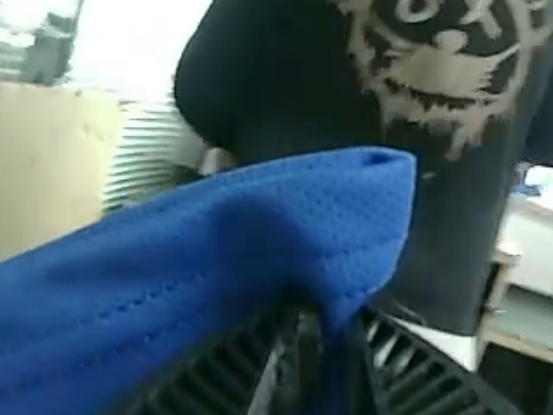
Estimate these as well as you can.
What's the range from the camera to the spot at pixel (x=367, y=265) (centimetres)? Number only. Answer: 13.5
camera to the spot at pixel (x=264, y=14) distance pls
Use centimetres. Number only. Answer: 91.5
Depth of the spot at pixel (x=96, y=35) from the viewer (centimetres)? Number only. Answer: 166.9
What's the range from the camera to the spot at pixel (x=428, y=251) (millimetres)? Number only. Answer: 877
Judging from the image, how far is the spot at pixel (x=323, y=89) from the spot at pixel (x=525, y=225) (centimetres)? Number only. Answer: 146.5
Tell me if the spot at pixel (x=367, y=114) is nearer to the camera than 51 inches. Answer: yes
